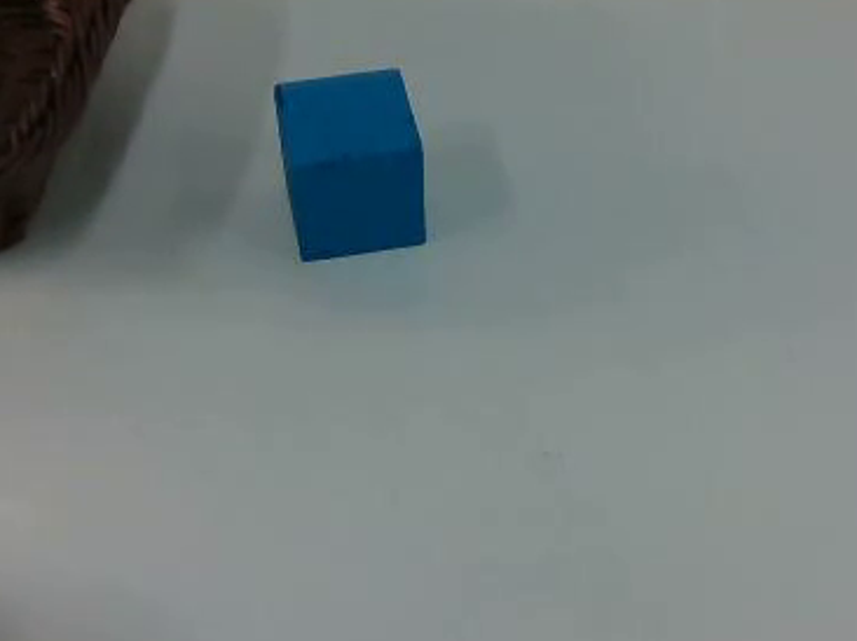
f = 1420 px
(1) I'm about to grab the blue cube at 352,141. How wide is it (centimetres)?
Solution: 5 centimetres
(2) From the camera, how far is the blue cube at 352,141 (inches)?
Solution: 20 inches
